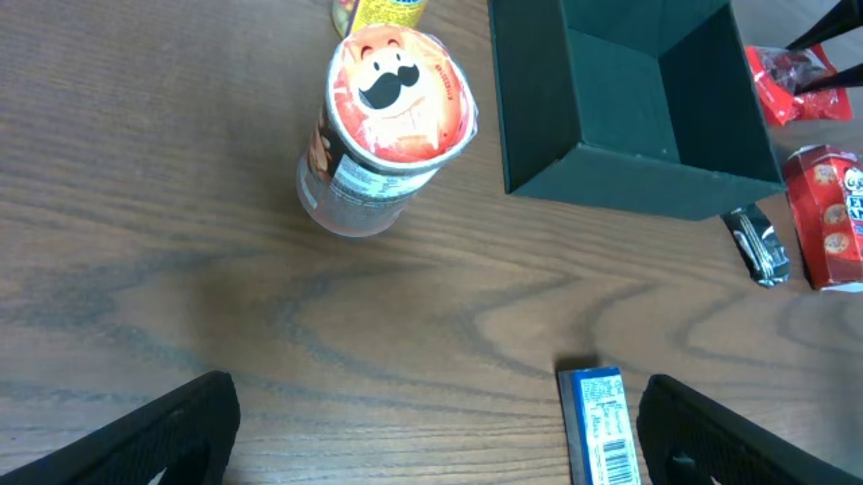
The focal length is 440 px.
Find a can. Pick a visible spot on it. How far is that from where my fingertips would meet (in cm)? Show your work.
Where the fingertips would meet: at (429, 397), depth ~ 9.5 cm
Can: at (397, 120), depth ~ 19.7 cm
Ahead = object depth - fingertip depth = 19.7 - 9.5 = 10.2 cm
Right of the fingertips ~ -1.6 cm
Down from the fingertips ~ -8.9 cm
Straight-line distance = sqrt(ahead**2 + right**2 + down**2) = sqrt(10.2**2 + (-1.6)**2 + (-8.9)**2) = 13.6 cm
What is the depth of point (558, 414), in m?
0.290
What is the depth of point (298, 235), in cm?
25.5
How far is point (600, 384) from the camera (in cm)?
28.0
